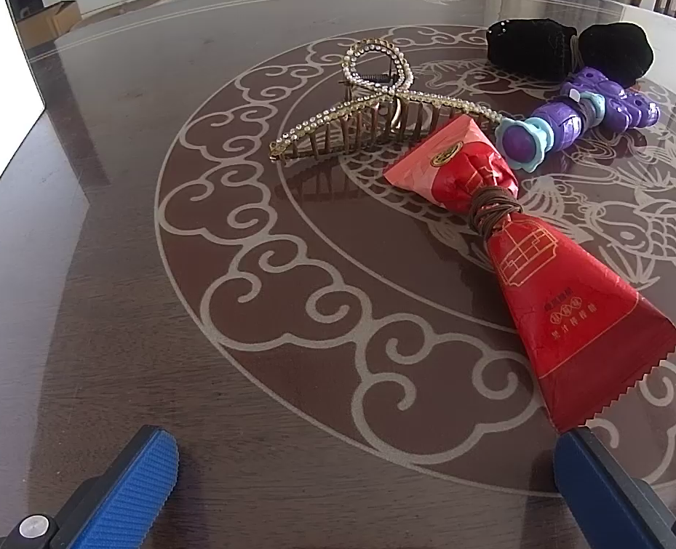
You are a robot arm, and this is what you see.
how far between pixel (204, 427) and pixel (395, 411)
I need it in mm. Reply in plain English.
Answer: Between pixel (204, 427) and pixel (395, 411), the distance is 55 millimetres.
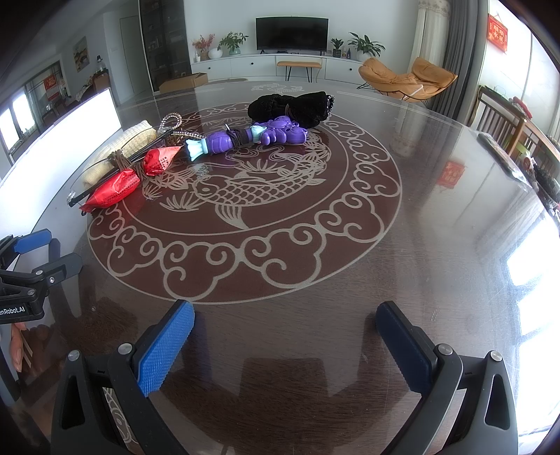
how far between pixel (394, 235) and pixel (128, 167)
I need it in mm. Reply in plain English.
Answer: Between pixel (394, 235) and pixel (128, 167), the distance is 241 millimetres.
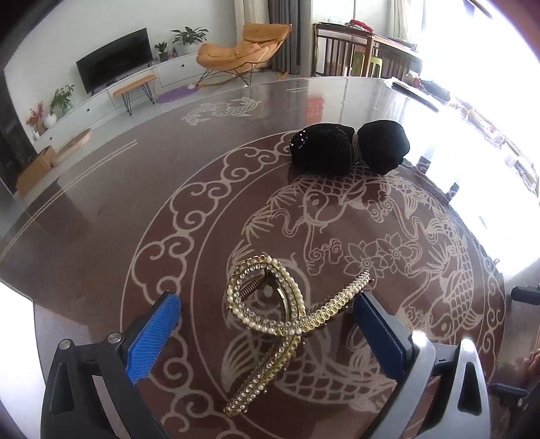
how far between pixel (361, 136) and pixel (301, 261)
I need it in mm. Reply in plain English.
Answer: Between pixel (361, 136) and pixel (301, 261), the distance is 121 millimetres.
